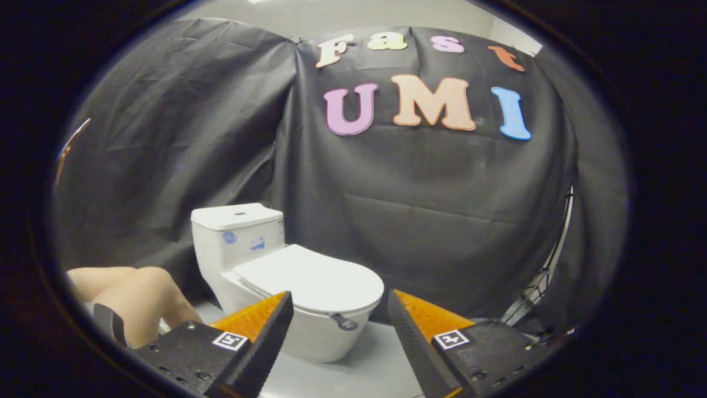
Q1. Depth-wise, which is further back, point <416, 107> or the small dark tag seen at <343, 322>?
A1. point <416, 107>

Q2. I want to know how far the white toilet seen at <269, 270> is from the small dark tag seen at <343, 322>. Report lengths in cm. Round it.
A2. 32 centimetres

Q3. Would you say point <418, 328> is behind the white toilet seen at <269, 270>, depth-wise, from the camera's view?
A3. nope

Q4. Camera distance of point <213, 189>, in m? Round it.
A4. 0.63 metres

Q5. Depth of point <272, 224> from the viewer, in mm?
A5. 732 millimetres

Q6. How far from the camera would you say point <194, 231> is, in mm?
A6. 501 millimetres

